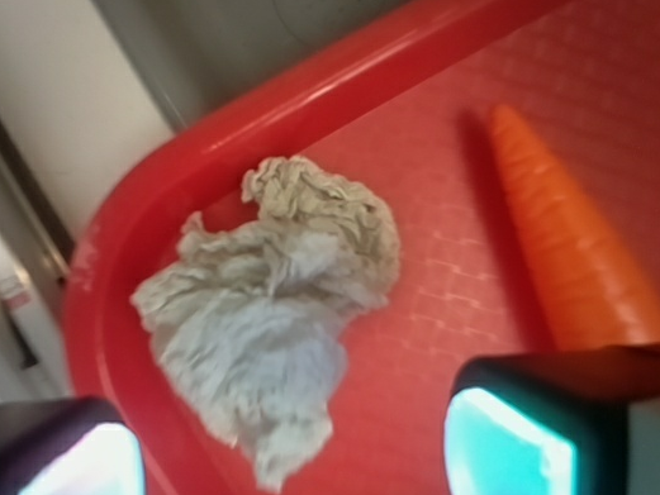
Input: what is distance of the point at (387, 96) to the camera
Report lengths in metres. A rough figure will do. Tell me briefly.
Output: The z-distance from the camera to the point at (387, 96) is 0.12 m.
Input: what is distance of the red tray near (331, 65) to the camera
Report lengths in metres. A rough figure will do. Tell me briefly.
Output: The z-distance from the camera to the red tray near (331, 65) is 0.10 m.
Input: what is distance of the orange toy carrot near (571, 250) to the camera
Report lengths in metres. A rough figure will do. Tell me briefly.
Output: The z-distance from the camera to the orange toy carrot near (571, 250) is 0.11 m.
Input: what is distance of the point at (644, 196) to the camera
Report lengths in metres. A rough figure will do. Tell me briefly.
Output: The z-distance from the camera to the point at (644, 196) is 0.13 m.
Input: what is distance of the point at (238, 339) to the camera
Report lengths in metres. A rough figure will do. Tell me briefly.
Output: The z-distance from the camera to the point at (238, 339) is 0.09 m.
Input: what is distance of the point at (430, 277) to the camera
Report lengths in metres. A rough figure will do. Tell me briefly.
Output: The z-distance from the camera to the point at (430, 277) is 0.12 m.
